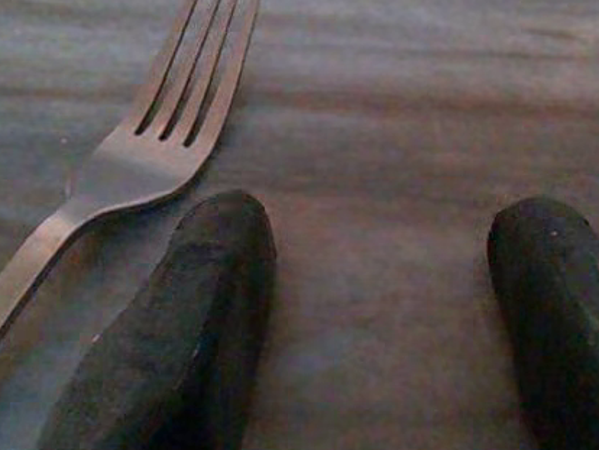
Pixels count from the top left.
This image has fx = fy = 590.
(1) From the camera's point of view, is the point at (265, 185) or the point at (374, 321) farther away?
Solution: The point at (265, 185)
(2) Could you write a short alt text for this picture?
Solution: A metal fork lies on a streaky, wood-like surface beside two dark gripper fingers.
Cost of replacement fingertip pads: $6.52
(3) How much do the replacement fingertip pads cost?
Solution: $6.52
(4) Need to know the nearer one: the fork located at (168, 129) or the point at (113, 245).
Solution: The point at (113, 245)
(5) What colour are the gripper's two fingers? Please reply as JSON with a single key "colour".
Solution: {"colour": "black"}
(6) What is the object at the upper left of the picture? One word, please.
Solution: Fork
